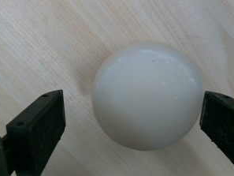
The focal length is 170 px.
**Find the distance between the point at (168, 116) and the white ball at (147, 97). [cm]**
1.7cm

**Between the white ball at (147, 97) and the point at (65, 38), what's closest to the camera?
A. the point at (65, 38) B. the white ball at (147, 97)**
B. the white ball at (147, 97)

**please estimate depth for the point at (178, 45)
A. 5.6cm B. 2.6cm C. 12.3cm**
C. 12.3cm

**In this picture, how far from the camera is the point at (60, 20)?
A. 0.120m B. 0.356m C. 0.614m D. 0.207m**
A. 0.120m

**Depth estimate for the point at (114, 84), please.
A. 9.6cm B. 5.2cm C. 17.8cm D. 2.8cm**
A. 9.6cm

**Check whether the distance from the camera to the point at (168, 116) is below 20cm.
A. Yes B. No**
A. Yes

